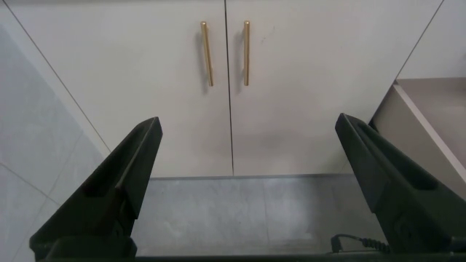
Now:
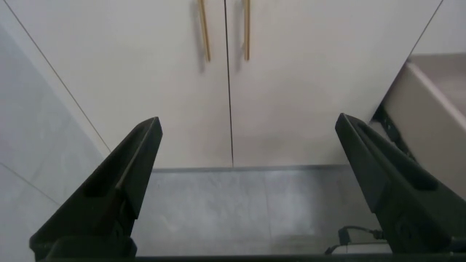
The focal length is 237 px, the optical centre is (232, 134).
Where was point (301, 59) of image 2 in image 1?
[296, 82]
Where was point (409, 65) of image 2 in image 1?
[396, 87]
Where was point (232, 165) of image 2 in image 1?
[232, 174]
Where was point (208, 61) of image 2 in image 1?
[211, 85]
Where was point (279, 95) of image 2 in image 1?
[276, 113]
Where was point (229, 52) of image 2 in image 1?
[230, 76]
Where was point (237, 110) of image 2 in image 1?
[237, 125]
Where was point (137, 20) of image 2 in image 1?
[146, 50]
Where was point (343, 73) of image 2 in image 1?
[335, 94]
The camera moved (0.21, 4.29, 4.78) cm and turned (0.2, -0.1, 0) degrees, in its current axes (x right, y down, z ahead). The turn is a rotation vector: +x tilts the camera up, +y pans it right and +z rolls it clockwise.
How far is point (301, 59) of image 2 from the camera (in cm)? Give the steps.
In image 1: (296, 82)
Lens distortion: small
Without the rotation = (296, 82) rotated by (-0.2, 0.1, 0) degrees = (296, 83)
Parallax in y = 83 - 59 = 24 px
Pixels from centre = 83 - 134 = -51 px
Depth = (focal length · move down - pixels from centre · move ahead) / parallax = (237 · 4.29 - (-51) · 4.78) / 24 = (1016.73 - (-243.78)) / 24 = 1260.51 / 24 = 52.5 cm
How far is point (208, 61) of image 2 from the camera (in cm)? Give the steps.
In image 1: (211, 85)
Lens distortion: small
Without the rotation = (211, 85) rotated by (-0.2, 0.1, 0) degrees = (211, 86)
Parallax in y = 86 - 61 = 25 px
Pixels from centre = 86 - 134 = -48 px
Depth = (focal length · move down - pixels from centre · move ahead) / parallax = (237 · 4.29 - (-48) · 4.78) / 25 = (1016.73 - (-229.44)) / 25 = 1246.17 / 25 = 49.8 cm
